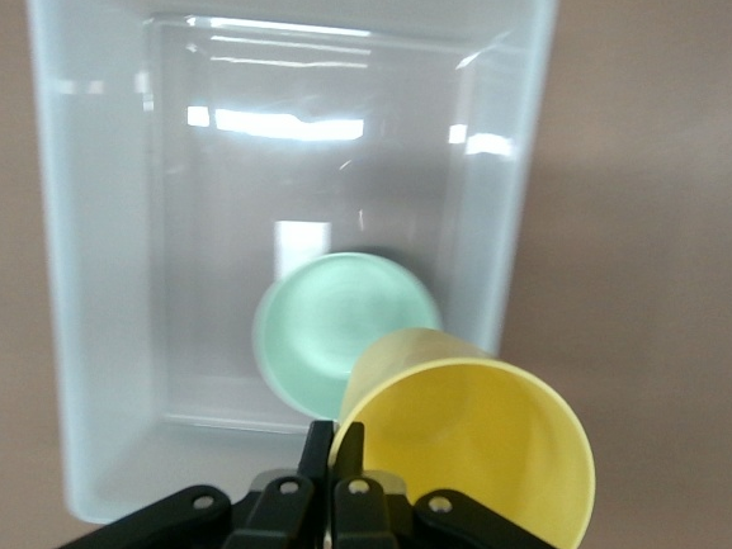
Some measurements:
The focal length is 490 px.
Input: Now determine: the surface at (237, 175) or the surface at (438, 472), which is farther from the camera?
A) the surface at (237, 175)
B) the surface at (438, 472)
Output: A
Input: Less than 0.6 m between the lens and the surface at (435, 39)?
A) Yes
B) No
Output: A
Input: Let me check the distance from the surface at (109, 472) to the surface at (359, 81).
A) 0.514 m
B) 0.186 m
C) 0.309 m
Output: C
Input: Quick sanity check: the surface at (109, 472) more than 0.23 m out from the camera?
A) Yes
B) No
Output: A
